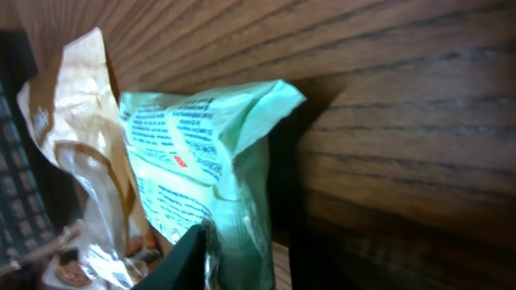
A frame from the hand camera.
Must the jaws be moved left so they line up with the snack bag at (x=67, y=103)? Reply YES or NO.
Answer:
YES
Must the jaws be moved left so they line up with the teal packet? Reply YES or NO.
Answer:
YES
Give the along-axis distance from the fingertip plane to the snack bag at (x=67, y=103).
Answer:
About 102 mm along the axis.
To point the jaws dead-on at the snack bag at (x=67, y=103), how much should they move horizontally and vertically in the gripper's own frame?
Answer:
The gripper should go 131 mm to the left and 22 mm up.
